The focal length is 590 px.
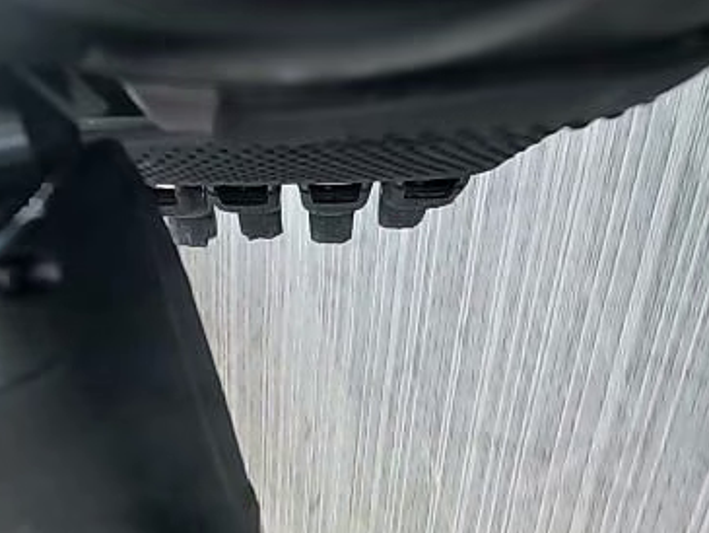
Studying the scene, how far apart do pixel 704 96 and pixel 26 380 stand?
67.1 cm

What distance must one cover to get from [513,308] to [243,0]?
29.01 inches

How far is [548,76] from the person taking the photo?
6.4cm

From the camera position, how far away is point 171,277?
2.43 inches

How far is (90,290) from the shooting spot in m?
0.050

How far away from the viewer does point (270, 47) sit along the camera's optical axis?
0.175ft

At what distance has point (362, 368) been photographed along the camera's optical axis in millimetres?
948

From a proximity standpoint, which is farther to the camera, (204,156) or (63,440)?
(204,156)

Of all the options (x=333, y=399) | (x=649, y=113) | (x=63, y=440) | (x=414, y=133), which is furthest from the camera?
(x=333, y=399)

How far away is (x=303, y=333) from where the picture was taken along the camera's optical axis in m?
1.045

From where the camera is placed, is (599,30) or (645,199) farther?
(645,199)

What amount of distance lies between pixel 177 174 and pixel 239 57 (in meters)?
0.052

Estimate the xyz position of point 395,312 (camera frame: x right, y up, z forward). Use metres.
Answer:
(0.060, -0.070, 0.889)

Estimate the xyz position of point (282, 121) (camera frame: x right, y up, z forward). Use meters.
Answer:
(-0.008, 0.015, 0.065)

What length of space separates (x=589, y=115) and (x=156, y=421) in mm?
60

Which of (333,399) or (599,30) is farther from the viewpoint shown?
(333,399)

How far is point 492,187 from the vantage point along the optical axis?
29.87 inches

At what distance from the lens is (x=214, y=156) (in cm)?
9.4

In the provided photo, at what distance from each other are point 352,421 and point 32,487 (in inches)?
38.01

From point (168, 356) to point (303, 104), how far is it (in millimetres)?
29

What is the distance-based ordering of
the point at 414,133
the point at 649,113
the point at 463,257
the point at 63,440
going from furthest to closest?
the point at 463,257 → the point at 649,113 → the point at 414,133 → the point at 63,440

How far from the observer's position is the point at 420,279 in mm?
849

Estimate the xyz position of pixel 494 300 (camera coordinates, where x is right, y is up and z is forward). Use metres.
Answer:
(0.177, -0.046, 0.770)
